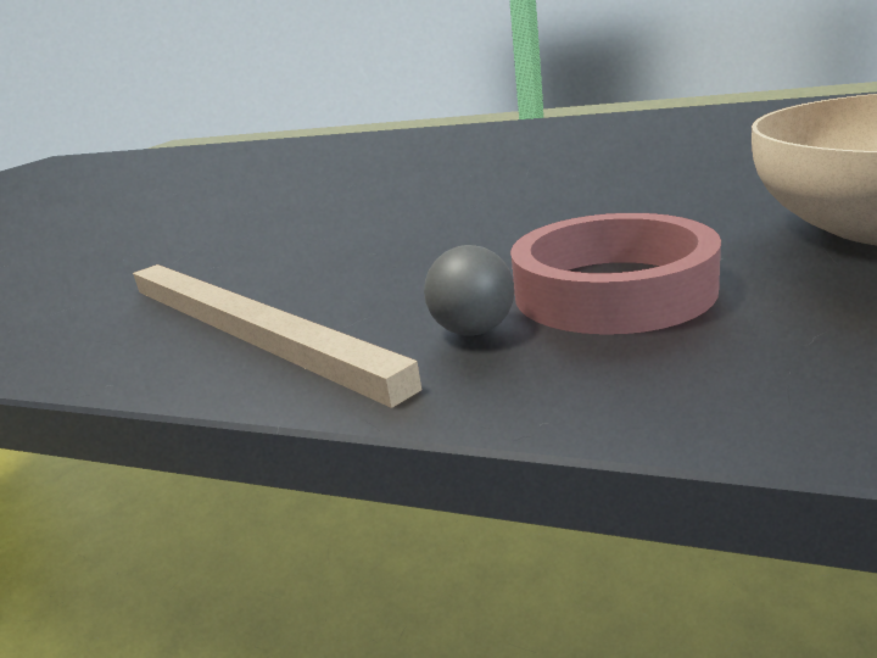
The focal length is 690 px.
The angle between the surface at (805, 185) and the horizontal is 73°.
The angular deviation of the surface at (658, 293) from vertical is 0°.
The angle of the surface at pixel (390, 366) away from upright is 90°.
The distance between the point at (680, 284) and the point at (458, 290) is 9.2 cm.
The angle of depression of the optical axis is 25°.
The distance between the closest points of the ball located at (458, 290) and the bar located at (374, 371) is 3.0 cm.
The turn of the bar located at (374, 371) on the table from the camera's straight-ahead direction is 41°.
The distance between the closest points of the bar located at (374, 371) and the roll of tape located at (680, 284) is 7.1 cm.
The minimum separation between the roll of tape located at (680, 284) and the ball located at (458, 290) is 0.7 cm.
